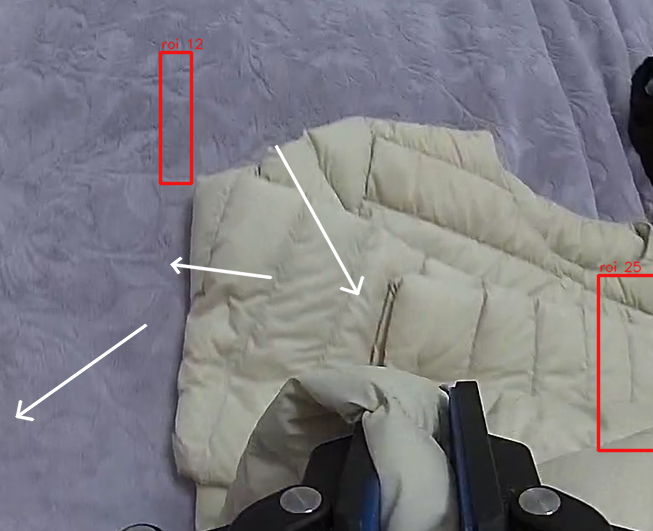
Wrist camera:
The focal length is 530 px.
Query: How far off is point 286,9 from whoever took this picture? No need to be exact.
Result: About 381 millimetres
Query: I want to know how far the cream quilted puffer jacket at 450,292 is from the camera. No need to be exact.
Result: About 305 millimetres
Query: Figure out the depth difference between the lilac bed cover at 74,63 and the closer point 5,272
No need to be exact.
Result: About 48 millimetres
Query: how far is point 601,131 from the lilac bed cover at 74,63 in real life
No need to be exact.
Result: About 457 millimetres
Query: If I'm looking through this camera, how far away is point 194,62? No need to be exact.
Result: About 342 millimetres
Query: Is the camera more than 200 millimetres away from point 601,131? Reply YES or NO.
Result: YES
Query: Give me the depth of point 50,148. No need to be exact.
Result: About 291 millimetres
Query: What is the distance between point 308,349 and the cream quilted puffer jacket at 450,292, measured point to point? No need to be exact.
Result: About 93 millimetres
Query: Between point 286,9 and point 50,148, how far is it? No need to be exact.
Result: About 209 millimetres
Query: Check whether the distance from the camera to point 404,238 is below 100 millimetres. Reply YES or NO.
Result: NO
